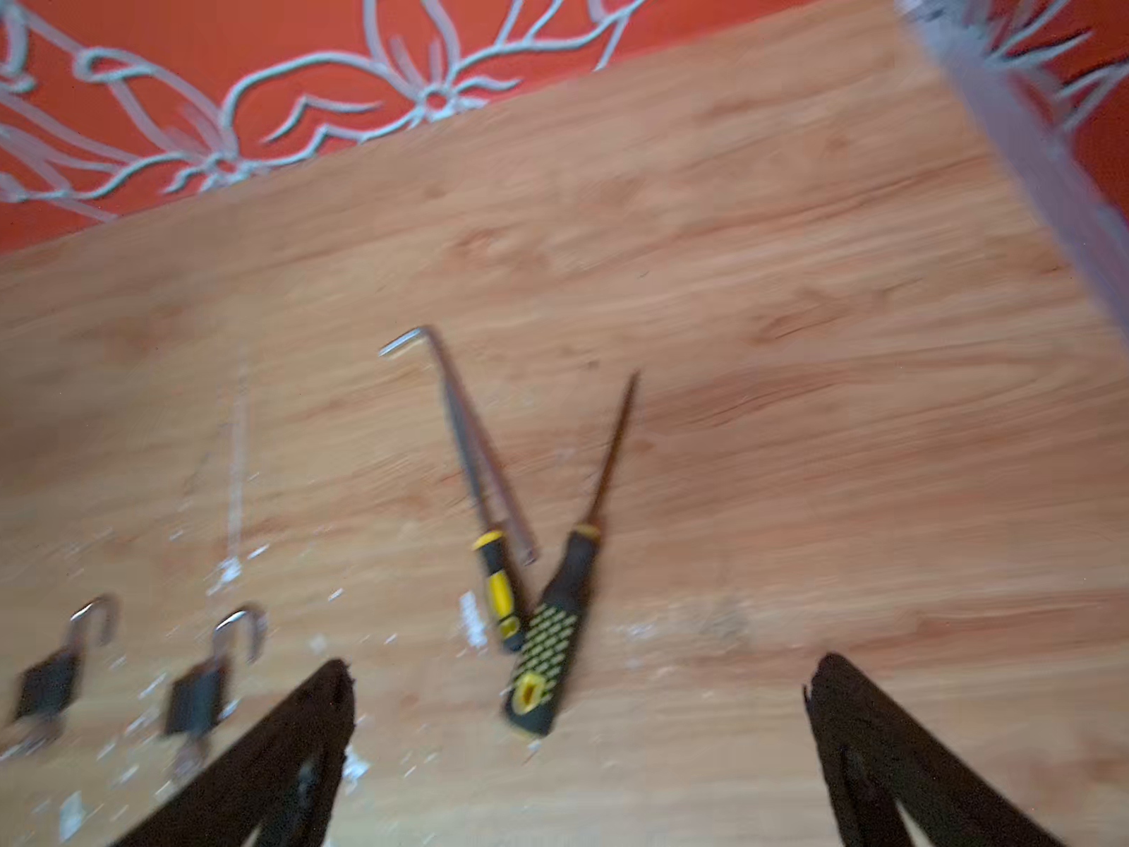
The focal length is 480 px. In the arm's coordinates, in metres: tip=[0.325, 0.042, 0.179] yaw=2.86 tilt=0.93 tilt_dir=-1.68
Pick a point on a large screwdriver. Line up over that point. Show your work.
Large screwdriver: pixel (546, 653)
Spot straight below the gripper: (651, 662)
Error right in the picture ≈ -0.048 m
Error up in the picture ≈ 0.004 m
Picture right, in the arm's axes = (cos(yaw), sin(yaw)) = (cos(2.86), sin(2.86)) = (-0.961, 0.278)
Picture up, in the arm's axes = (-sin(yaw), cos(yaw)) = (-0.278, -0.961)
Move = error right * picture right + error up * picture up = -0.048 * (-0.961, 0.278) + 0.004 * (-0.278, -0.961) = (0.045, -0.017) m
New position = tip + move = (0.325, 0.042) + (0.045, -0.017) = (0.370, 0.025) m
Distance to move = sqrt(0.045^2 + (-0.017)^2) = 0.048 m
Lined up already (within 0.02 m)? 0.048 >= 0.02, so no
